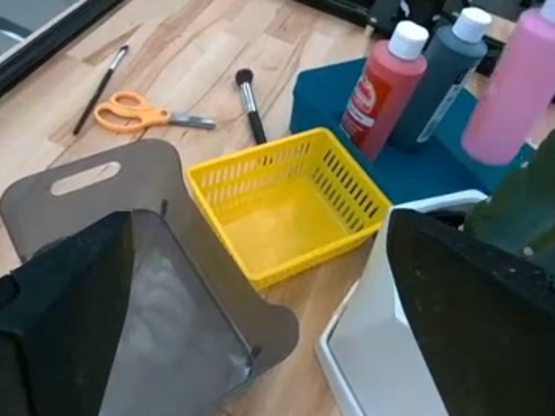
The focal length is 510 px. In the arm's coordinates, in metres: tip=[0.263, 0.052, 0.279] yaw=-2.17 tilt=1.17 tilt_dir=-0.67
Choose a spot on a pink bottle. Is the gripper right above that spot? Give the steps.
Pink bottle: at (549, 39)
Where the gripper would land: below the picture
Gap right in the picture ~ 0.245 m
Gap up in the picture ~ 0.259 m
Picture right, in the arm's axes = (cos(yaw), sin(yaw)) = (cos(-2.17), sin(-2.17)) = (-0.564, -0.826)
Picture up, in the arm's axes = (-sin(yaw), cos(yaw)) = (0.826, -0.564)
Move = gap right * picture right + gap up * picture up = 0.245 * (-0.564, -0.826) + 0.259 * (0.826, -0.564) = (0.076, -0.348) m
Target = tip + move = (0.263, 0.052) + (0.076, -0.348) = (0.339, -0.296) m
Length of the move = sqrt(0.076**2 + (-0.348)**2) = 0.356 m
Lined up (within 0.02 m)? 0.356 >= 0.02, so no
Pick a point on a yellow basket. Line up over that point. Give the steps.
Yellow basket: at (291, 202)
Where the gripper would land: below the picture
Gap right in the picture ~ 0.098 m
Gap up in the picture ~ 0.252 m
Picture right, in the arm's axes = (cos(yaw), sin(yaw)) = (cos(-2.17), sin(-2.17)) = (-0.564, -0.826)
Picture up, in the arm's axes = (-sin(yaw), cos(yaw)) = (0.826, -0.564)
Move = gap right * picture right + gap up * picture up = 0.098 * (-0.564, -0.826) + 0.252 * (0.826, -0.564) = (0.153, -0.223) m
Target = tip + move = (0.263, 0.052) + (0.153, -0.223) = (0.416, -0.171) m
Length of the move = sqrt(0.153**2 + (-0.223)**2) = 0.270 m
Already lined up (within 0.02 m)? 0.270 >= 0.02, so no
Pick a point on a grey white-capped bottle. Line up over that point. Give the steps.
Grey white-capped bottle: at (455, 53)
Where the gripper would land: below the picture
Gap right in the picture ~ 0.231 m
Gap up in the picture ~ 0.338 m
Picture right, in the arm's axes = (cos(yaw), sin(yaw)) = (cos(-2.17), sin(-2.17)) = (-0.564, -0.826)
Picture up, in the arm's axes = (-sin(yaw), cos(yaw)) = (0.826, -0.564)
Move = gap right * picture right + gap up * picture up = 0.231 * (-0.564, -0.826) + 0.338 * (0.826, -0.564) = (0.149, -0.381) m
Target = tip + move = (0.263, 0.052) + (0.149, -0.381) = (0.412, -0.329) m
Length of the move = sqrt(0.149**2 + (-0.381)**2) = 0.409 m
Already lined up (within 0.02 m)? 0.409 >= 0.02, so no
